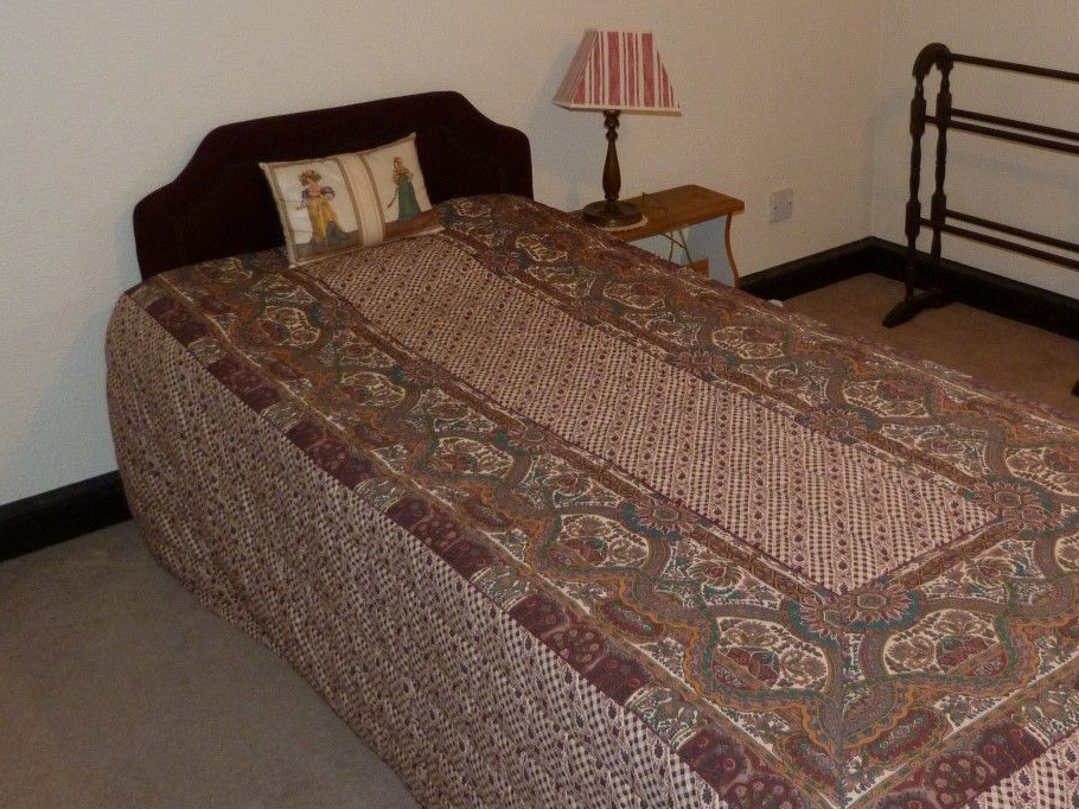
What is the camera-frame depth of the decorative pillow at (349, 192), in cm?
253.8
